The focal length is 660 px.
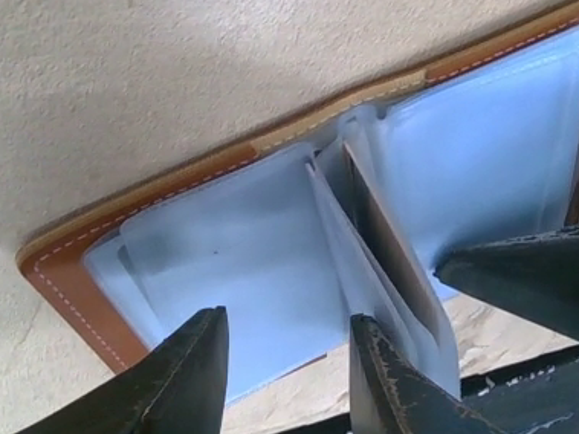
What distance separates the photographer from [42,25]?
116 millimetres

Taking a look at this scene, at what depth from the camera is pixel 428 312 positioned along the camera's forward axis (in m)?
0.165

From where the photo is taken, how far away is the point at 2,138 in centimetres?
12.8

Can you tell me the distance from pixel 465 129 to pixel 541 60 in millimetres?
26

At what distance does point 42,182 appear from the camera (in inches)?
5.44

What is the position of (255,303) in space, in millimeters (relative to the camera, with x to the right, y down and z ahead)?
(-9, 25, 188)

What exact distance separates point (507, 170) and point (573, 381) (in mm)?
231

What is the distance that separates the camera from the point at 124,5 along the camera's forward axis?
0.390 feet

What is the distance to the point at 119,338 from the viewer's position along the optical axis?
175 millimetres

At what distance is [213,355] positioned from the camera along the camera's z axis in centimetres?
12.9

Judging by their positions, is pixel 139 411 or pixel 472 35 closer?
pixel 139 411

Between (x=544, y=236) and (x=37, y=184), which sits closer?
(x=37, y=184)

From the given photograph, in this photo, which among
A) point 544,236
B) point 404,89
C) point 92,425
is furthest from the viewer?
point 544,236

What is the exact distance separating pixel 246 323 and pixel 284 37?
0.089 metres

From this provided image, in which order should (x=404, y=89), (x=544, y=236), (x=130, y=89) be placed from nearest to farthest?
1. (x=130, y=89)
2. (x=404, y=89)
3. (x=544, y=236)

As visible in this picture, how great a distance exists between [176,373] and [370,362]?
31 mm

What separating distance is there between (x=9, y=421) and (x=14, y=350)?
3.2cm

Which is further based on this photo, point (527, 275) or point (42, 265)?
point (527, 275)

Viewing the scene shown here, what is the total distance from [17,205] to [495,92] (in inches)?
4.54

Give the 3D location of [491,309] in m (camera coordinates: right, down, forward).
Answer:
(0.084, 0.039, 0.270)

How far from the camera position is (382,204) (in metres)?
0.161

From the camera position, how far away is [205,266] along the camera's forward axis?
0.552ft

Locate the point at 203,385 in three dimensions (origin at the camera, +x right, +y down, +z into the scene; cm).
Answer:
(-1.5, 3.0, 11.9)
